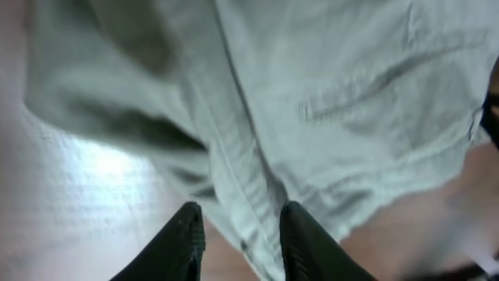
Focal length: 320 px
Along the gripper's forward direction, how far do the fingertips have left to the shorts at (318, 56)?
101 mm
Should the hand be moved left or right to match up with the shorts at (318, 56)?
Right
